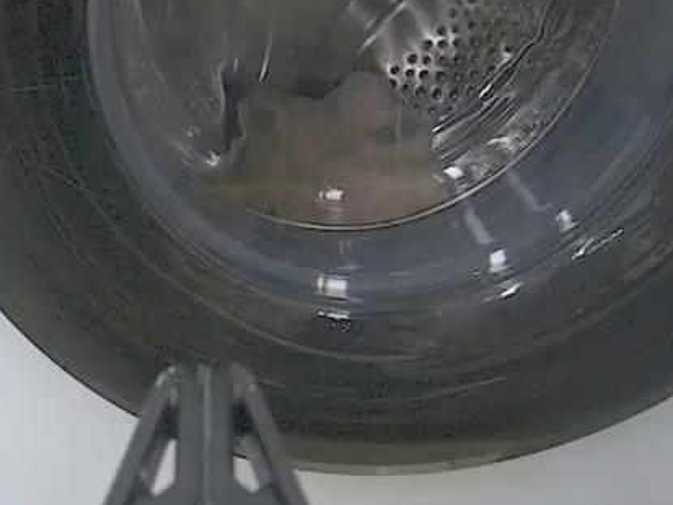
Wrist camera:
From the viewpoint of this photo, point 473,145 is 50 centimetres away.
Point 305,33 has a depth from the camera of 46 centimetres.
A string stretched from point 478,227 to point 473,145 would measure 5 centimetres.
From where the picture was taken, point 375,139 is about 49 centimetres away.
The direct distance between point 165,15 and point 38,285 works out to 16 centimetres.
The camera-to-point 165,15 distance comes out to 43 centimetres.
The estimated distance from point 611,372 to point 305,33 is 26 centimetres.
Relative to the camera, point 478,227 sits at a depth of 51 centimetres.
